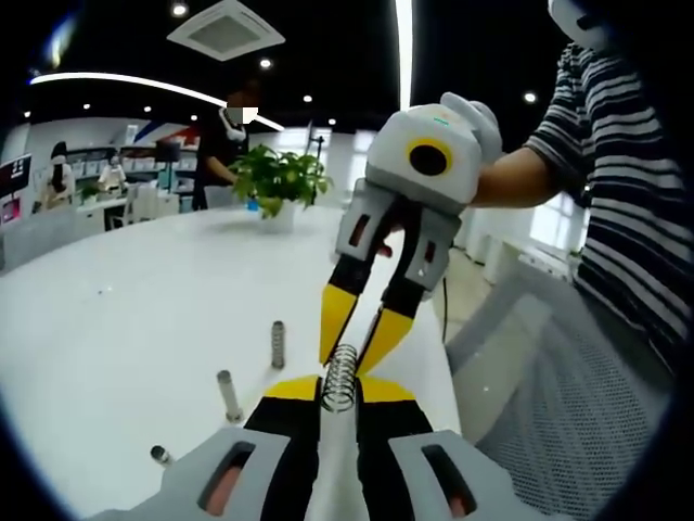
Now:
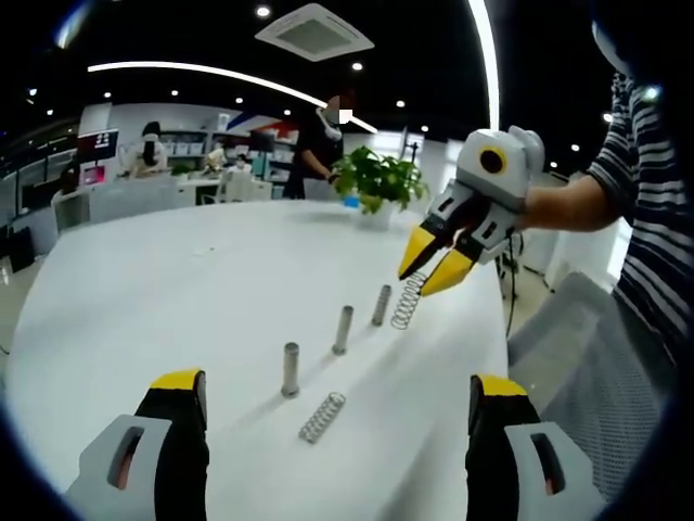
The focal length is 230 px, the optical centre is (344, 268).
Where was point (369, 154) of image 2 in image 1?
[266, 152]
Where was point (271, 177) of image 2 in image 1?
[178, 188]
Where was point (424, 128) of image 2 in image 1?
[331, 121]
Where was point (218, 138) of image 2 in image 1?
[125, 152]
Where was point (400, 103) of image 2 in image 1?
[307, 98]
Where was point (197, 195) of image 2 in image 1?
[106, 219]
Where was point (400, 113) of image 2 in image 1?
[308, 108]
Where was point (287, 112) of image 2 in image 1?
[194, 117]
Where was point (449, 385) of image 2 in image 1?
hidden
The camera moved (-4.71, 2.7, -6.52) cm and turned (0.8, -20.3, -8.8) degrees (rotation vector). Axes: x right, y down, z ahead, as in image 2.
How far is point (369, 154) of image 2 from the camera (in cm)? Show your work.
Match in image 1: (266, 152)
Lens distortion: too large to triangulate
Estimated depth ≈ 86.9 cm
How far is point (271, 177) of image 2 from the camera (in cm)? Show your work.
Match in image 1: (178, 188)
Lens distortion: too large to triangulate
Estimated depth ≈ 406.9 cm
